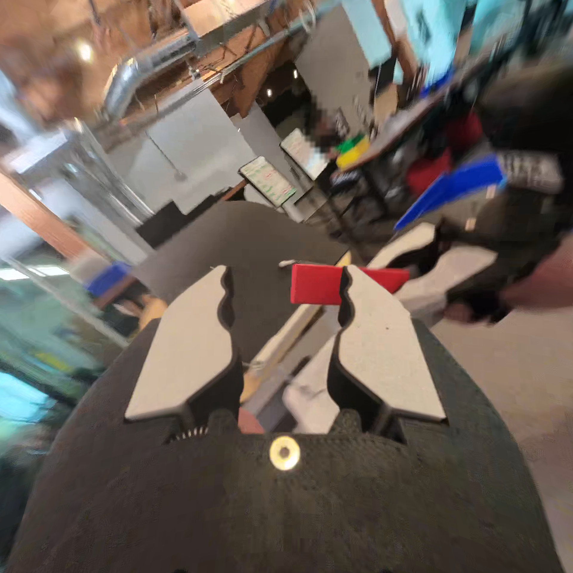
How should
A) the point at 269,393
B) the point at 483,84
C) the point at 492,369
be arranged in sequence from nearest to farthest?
the point at 492,369 < the point at 269,393 < the point at 483,84

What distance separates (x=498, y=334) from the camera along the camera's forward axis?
1.095 ft

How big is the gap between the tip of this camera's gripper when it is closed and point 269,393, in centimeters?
49.4

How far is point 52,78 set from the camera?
2812 mm

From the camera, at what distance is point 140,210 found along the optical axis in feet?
12.493

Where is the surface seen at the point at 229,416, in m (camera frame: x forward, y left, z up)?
(0.058, 0.014, -0.032)

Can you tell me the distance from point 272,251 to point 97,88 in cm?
426.5

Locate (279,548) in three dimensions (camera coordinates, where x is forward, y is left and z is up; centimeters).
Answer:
(3.8, 0.1, -4.1)

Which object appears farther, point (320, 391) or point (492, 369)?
point (320, 391)

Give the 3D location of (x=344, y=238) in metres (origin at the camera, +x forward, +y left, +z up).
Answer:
(3.084, -0.741, 0.618)

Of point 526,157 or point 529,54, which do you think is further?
point 529,54

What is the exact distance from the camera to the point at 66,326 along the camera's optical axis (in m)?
4.702

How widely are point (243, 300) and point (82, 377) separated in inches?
246.42

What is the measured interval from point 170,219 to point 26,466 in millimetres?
5390

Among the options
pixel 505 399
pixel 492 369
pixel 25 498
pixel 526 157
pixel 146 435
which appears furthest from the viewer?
pixel 25 498

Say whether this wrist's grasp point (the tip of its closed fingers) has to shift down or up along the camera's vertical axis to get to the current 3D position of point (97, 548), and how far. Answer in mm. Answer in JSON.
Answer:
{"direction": "down", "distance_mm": 52}

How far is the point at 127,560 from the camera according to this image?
0.037 meters

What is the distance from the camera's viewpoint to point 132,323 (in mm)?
3468

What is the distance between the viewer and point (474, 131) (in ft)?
8.615

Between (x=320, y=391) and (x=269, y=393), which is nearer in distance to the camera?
(x=320, y=391)

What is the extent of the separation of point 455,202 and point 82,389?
21.845ft

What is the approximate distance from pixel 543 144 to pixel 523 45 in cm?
507.3

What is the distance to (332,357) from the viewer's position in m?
0.077

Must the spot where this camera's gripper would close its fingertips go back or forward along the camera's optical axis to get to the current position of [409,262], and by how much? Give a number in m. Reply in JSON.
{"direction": "forward", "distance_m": 0.062}

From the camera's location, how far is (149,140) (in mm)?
3883

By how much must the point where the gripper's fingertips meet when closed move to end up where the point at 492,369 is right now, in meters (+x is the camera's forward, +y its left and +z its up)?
(0.165, -0.263, -0.116)

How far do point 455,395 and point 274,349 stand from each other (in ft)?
0.943
